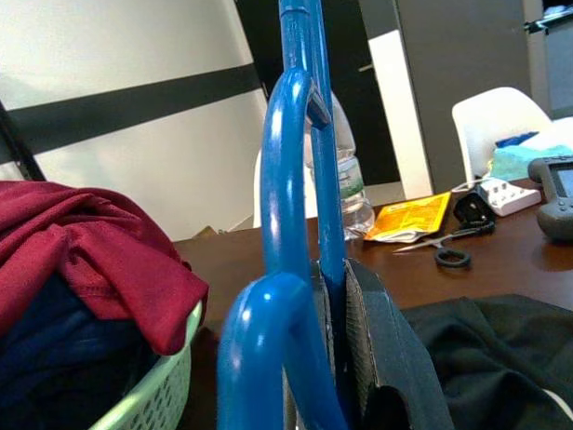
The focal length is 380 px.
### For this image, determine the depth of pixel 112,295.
Around 0.251 m

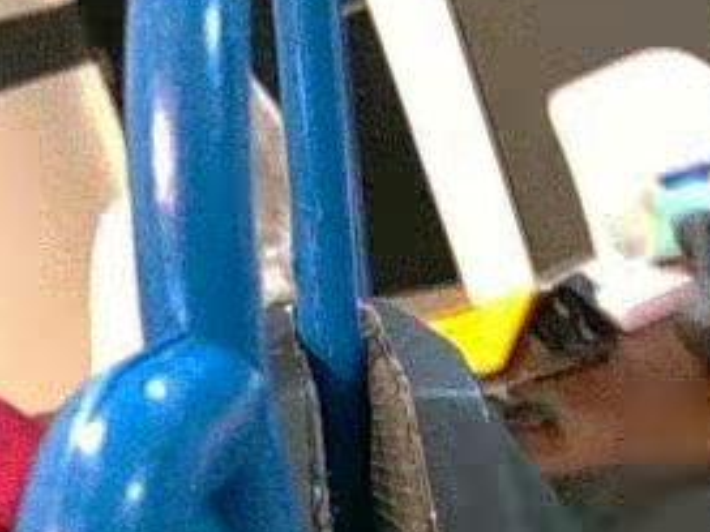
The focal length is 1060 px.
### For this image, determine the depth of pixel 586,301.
Around 0.757 m

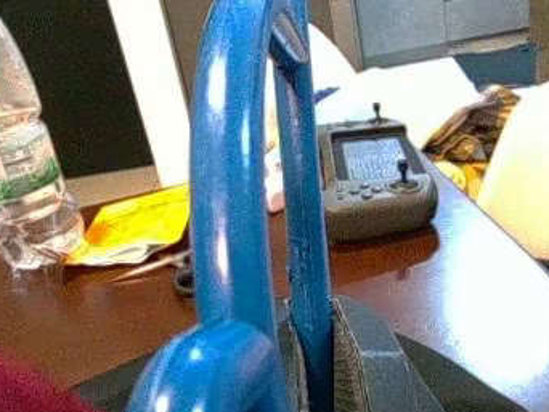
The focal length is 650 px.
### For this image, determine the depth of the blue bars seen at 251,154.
Around 0.064 m

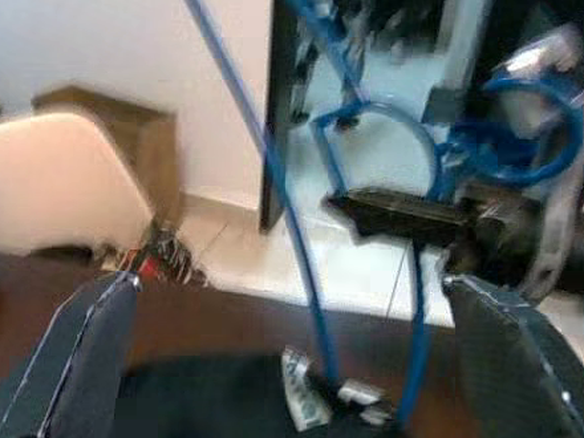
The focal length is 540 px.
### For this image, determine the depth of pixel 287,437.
Around 0.308 m

